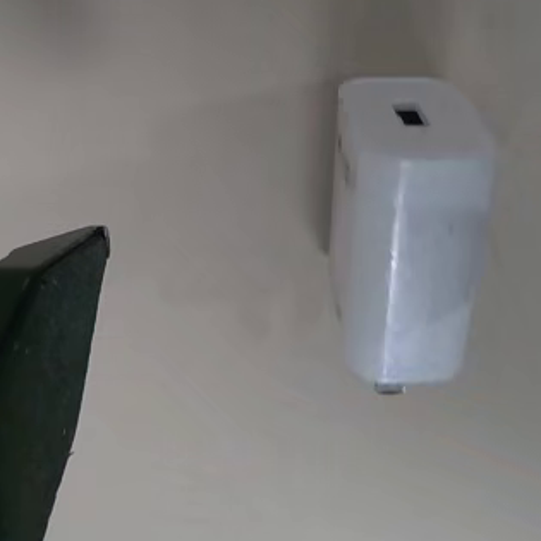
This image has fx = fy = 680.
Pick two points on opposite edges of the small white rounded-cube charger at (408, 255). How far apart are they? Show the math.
Physical size ≈ 5.9 cm
Edge pixels: (400, 391), (419, 78)
Size in pixels = √((419 − 400)² + (391 − 78)²) = 314 px
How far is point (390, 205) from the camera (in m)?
0.109
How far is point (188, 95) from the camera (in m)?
0.133
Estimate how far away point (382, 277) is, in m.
0.116
